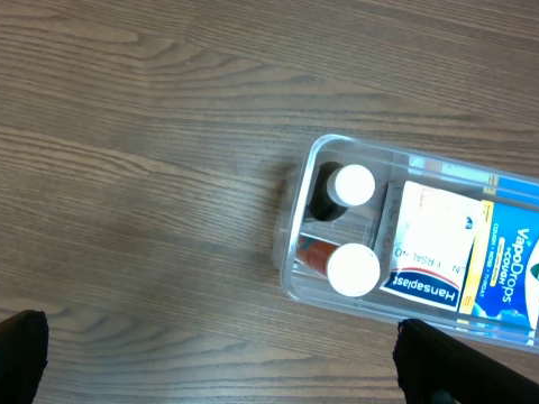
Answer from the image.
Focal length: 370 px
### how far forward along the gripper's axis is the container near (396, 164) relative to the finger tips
22.1 cm from the fingertips.

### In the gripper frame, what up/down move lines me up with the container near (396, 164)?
You'd move 3.4 cm down.

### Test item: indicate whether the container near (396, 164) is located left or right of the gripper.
Confirmed: right.

